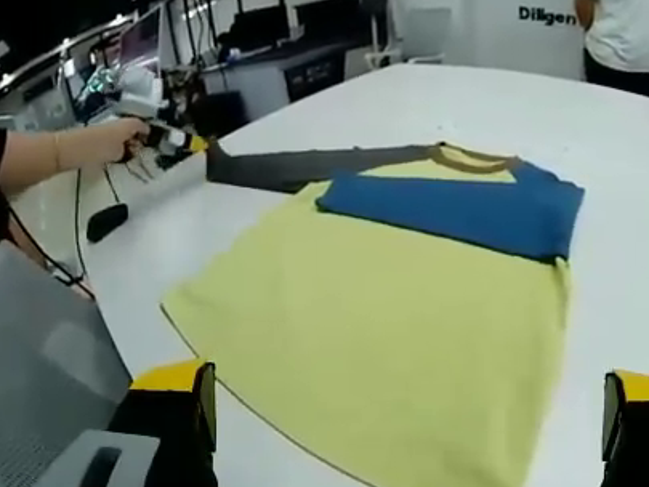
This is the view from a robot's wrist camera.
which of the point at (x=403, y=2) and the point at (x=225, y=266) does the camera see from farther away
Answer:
The point at (x=403, y=2).
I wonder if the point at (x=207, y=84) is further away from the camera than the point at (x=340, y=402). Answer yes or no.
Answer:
Yes.
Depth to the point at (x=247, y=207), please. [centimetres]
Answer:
47.1 centimeters.
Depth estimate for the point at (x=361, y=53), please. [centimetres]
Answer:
233.3 centimeters.
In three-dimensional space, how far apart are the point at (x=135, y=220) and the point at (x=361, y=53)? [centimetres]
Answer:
237.1 centimeters.
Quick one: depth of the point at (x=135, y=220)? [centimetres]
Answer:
53.5 centimeters.
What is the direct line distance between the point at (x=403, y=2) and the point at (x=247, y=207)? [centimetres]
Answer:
243.0 centimeters.
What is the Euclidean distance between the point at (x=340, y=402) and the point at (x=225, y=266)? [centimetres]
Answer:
21.2 centimeters.
